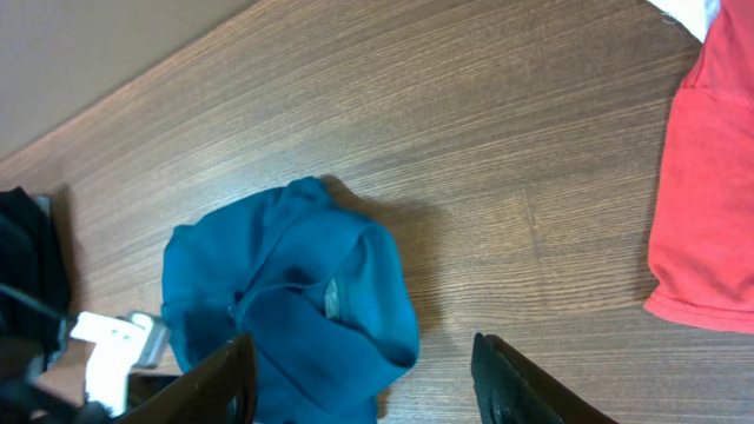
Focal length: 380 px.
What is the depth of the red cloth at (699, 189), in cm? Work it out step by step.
Real size ≈ 18.0 cm
Edge pixels: (699, 59), (699, 326)
Apparent size = 326 − 59 = 267 px
Depth = focal length × real size / apparent size = 380 × 18.0 / 267 = 25.6 cm
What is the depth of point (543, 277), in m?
0.297
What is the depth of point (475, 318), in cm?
31.7
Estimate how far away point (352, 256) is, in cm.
30.9
